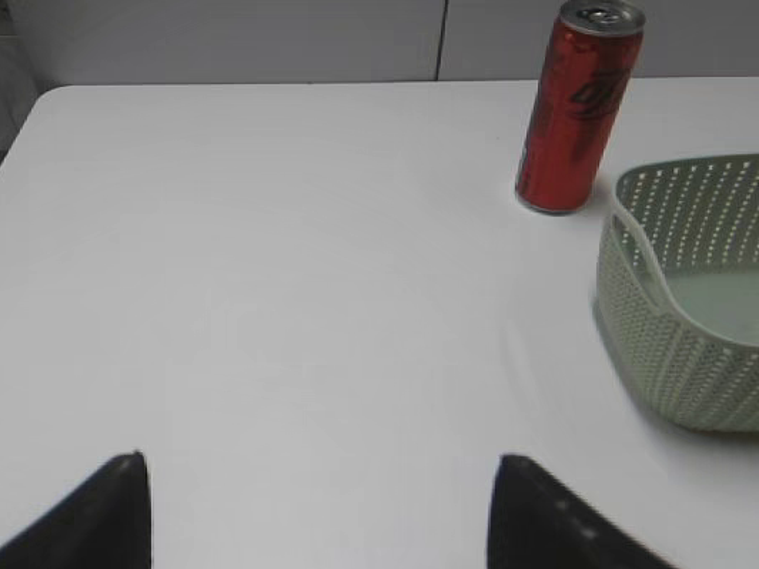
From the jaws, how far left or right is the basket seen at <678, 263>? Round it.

Right 10in

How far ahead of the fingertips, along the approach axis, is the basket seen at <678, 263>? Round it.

14in

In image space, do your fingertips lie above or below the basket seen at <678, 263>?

Below

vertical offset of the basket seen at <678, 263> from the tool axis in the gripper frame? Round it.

Down 2in

